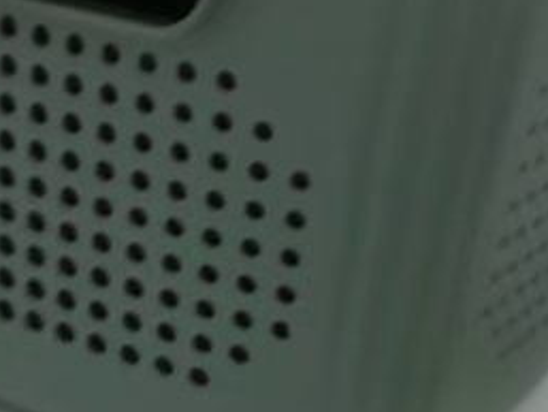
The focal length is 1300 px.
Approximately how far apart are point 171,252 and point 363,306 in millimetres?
52

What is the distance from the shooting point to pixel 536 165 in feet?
1.168

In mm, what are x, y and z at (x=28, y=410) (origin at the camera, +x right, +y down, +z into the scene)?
(-74, 62, 384)

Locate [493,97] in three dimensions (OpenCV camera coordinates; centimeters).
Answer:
(5.1, -2.5, 31.6)

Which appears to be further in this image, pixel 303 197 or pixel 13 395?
pixel 13 395

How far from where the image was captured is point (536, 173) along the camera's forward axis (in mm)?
359

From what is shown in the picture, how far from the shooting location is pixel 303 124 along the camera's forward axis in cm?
31.1

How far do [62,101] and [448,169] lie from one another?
100 mm

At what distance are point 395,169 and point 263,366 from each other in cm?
6.6

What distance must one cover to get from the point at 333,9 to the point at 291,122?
0.097 feet

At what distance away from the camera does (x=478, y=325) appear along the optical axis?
14.40 inches

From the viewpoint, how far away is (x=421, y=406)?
1.168 ft

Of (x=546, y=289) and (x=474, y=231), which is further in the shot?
(x=546, y=289)

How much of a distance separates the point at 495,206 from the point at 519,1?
0.059m

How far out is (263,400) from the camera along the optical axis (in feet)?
1.139

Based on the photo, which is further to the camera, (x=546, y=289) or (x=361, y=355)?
(x=546, y=289)

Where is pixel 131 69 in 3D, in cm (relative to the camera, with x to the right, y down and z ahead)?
(-3.5, -3.4, 32.3)

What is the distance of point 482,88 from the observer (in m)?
0.312

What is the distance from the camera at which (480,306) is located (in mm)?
361

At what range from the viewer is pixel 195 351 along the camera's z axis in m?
0.348

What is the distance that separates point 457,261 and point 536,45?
57 millimetres
